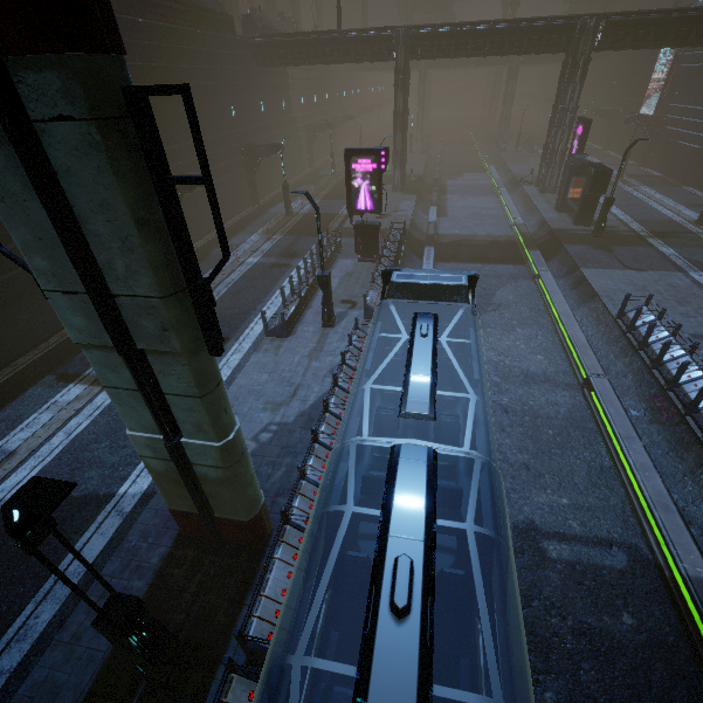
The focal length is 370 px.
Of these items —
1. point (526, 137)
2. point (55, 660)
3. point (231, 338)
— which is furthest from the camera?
point (526, 137)

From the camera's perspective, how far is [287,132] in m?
40.9

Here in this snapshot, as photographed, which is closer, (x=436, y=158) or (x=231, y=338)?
(x=231, y=338)

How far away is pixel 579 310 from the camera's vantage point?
61.0 ft

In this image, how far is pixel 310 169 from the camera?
48.2 meters

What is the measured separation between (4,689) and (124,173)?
9488mm

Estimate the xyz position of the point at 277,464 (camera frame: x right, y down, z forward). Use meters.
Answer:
(-2.11, 3.28, 10.78)

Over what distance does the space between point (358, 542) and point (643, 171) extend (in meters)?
51.7

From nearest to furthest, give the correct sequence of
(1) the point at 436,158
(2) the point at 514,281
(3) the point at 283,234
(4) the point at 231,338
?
(4) the point at 231,338, (2) the point at 514,281, (3) the point at 283,234, (1) the point at 436,158

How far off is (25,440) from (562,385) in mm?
18891

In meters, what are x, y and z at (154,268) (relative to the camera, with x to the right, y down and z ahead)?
(-2.49, -1.05, 4.82)

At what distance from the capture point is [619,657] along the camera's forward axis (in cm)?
765

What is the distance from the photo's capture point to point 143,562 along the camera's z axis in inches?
344

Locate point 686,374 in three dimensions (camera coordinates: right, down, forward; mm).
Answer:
(11278, 798, 12364)

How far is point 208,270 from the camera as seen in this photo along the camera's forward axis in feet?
74.1

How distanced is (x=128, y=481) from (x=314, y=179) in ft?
130

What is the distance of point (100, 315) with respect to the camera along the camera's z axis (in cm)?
525

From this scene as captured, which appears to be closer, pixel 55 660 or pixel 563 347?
pixel 55 660

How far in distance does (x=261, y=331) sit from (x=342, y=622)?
44.4 ft

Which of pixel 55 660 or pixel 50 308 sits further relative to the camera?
pixel 50 308

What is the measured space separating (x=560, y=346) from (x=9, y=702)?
19.5 m

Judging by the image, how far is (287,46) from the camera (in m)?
31.3

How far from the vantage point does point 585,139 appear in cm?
2784
